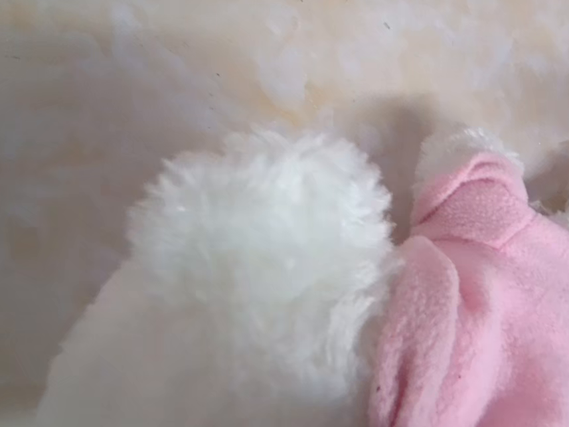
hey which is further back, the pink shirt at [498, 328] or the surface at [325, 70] the surface at [325, 70]
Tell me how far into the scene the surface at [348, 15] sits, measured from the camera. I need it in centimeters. 23.2 cm
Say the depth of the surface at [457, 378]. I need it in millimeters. 96 mm
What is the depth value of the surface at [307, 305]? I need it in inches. 3.7 in
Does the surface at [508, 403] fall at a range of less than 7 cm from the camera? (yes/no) no
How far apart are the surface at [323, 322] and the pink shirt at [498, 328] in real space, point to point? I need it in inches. 2.0 in
